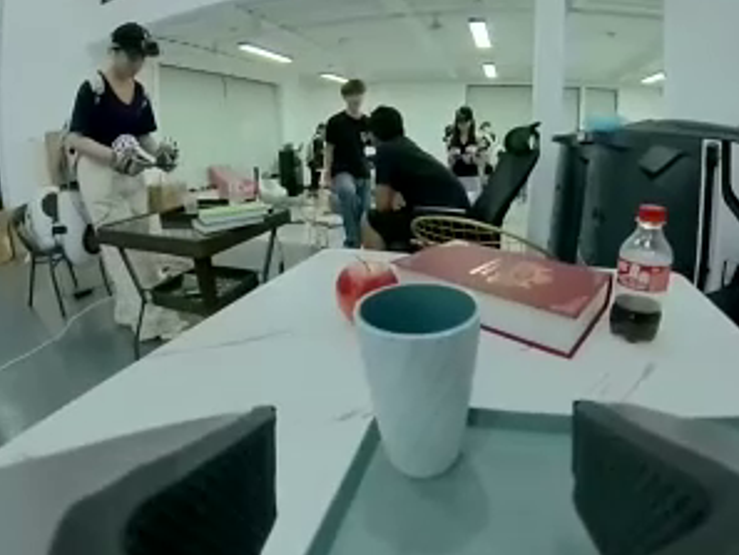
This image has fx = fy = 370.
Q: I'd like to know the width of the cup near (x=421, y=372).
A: Side to side, the width of the cup near (x=421, y=372) is about 6.3 centimeters.
